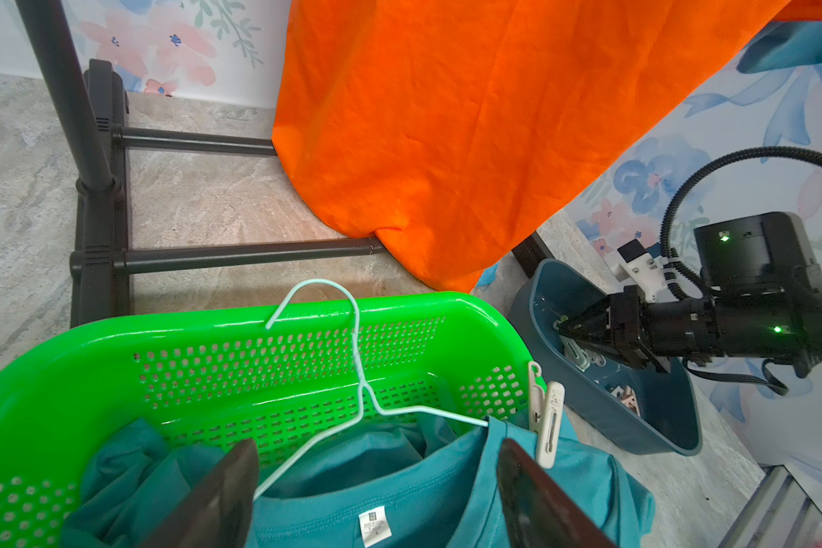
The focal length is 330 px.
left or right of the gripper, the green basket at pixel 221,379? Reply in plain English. Left!
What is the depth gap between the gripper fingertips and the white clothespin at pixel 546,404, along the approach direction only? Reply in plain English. 12.0 centimeters more.
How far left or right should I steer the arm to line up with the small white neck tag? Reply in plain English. That's 0.3 centimeters left.
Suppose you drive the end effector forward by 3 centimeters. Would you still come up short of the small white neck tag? Yes.
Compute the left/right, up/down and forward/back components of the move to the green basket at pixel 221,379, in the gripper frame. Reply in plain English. Move 11.6 centimeters left, 9.6 centimeters down and 12.2 centimeters forward.
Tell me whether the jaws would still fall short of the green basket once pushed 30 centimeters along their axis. No.
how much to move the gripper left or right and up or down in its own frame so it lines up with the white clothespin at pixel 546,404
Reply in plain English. Shift 12.9 centimeters right and 11.9 centimeters down.
